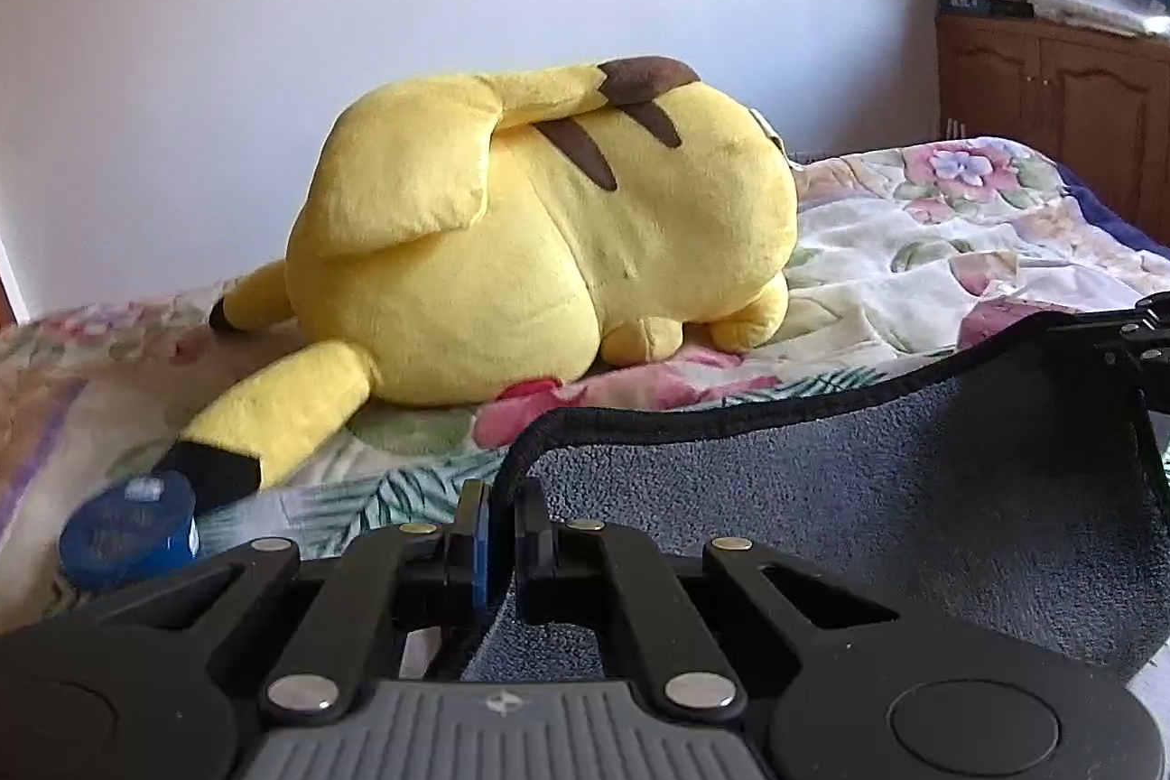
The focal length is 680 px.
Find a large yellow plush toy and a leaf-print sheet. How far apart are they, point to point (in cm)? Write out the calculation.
Large yellow plush toy: pixel (487, 233), depth ≈ 40.2 cm
Leaf-print sheet: pixel (923, 249), depth ≈ 55.1 cm
Difference across the image ≈ 41.1 cm
Depth difference = 55.1 - 40.2 = 14.9 cm
Distance = sqrt(difference across the image^2 + depth difference^2) = sqrt(41.1^2 + 14.9^2) = 43.7 cm
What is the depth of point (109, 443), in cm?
42.1
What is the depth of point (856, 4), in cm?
127.9
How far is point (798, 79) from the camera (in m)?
1.353
